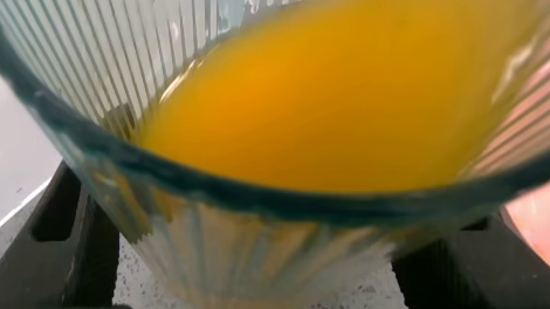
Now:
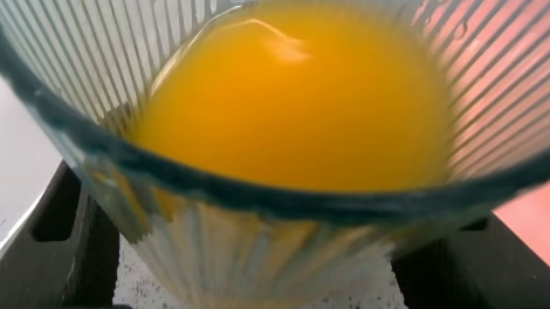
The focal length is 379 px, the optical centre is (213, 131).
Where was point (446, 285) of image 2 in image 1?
on the gripper
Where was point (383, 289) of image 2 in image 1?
hidden
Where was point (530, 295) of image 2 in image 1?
on the gripper
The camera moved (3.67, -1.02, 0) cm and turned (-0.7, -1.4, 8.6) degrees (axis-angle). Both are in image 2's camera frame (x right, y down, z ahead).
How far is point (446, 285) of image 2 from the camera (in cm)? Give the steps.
In image 1: it moves with the camera, so can't triangulate
Depth: about 7.2 cm
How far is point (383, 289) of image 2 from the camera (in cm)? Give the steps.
In image 1: hidden, so can't triangulate
Depth: about 19.6 cm
